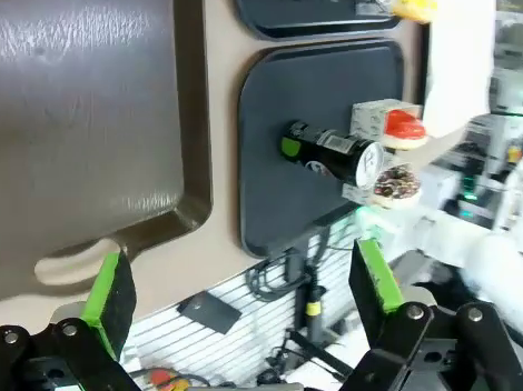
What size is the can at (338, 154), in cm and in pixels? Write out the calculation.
True span ≈ 12.3 cm
Endpoints: (282, 136), (381, 169)
Span in pixels = √((381 − 282)² + (169 − 136)²) = 104 px
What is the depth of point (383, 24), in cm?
54.6
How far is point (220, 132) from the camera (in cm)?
42.3
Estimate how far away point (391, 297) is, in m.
0.10
